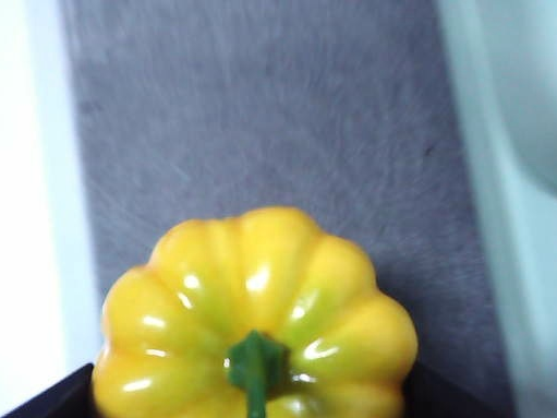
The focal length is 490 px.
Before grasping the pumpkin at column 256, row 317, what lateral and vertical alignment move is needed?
right: 1 mm / up: 21 mm

